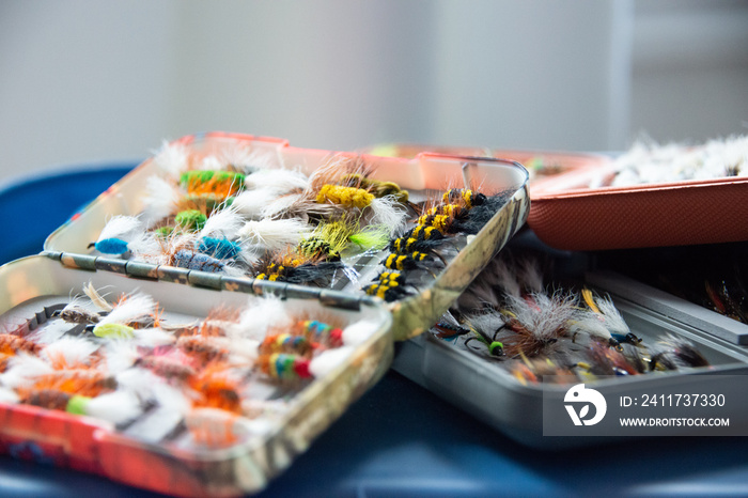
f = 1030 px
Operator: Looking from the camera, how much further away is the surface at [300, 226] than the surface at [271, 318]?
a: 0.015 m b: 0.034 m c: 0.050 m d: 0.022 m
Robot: c
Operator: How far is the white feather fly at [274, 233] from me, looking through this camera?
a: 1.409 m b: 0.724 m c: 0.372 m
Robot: c
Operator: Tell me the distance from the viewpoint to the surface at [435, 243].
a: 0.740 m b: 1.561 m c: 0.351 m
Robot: c
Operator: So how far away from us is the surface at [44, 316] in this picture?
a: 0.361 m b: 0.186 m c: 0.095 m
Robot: a
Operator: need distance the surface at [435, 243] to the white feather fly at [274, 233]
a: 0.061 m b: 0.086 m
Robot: a
